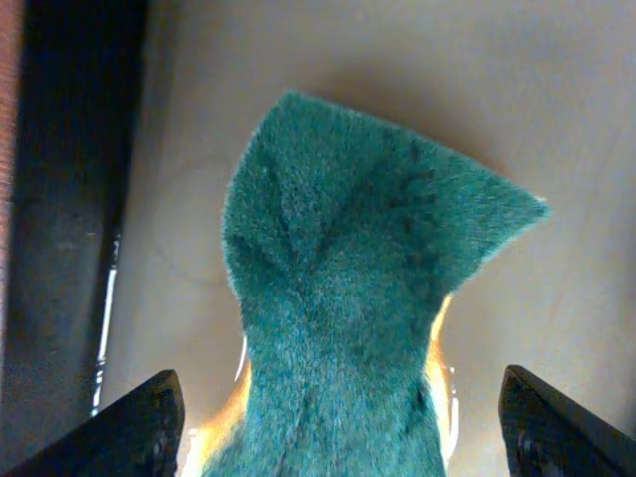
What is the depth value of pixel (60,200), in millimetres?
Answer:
111
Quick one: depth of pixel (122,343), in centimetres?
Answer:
14.3
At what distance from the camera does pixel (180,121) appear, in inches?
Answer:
5.0
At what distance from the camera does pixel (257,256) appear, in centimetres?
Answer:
10.4
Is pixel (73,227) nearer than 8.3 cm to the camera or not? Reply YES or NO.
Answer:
NO.
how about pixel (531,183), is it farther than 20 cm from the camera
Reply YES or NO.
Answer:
NO.
